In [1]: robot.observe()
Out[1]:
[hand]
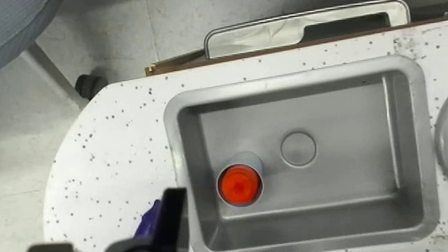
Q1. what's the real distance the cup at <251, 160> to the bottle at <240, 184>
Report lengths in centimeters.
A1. Approx. 6.2 cm

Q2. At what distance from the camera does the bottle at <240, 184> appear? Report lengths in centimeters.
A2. Approx. 48.2 cm

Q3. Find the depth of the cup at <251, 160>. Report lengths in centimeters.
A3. Approx. 53.9 cm

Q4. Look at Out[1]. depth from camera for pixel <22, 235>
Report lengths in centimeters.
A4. Approx. 127.4 cm

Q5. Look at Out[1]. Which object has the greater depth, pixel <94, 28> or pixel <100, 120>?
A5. Pixel <94, 28>

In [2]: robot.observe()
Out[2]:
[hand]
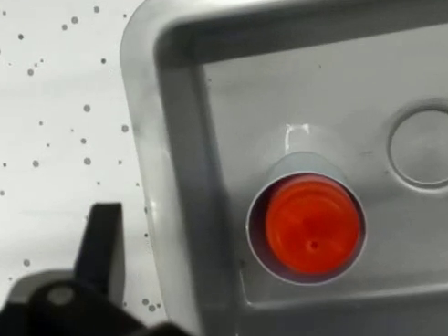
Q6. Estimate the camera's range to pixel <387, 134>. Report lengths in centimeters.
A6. Approx. 32.8 cm

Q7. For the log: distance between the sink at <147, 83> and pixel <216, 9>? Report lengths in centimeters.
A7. Approx. 4.1 cm

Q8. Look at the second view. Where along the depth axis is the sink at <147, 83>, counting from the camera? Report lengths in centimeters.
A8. Approx. 27.1 cm

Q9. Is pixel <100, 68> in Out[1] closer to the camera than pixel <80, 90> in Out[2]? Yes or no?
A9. No

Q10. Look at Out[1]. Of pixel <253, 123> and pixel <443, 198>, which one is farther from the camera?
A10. Pixel <253, 123>

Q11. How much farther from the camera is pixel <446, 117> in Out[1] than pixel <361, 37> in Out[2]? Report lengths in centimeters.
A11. 11.4 cm

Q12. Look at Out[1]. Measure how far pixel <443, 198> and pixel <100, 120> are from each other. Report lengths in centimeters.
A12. Approx. 35.1 cm

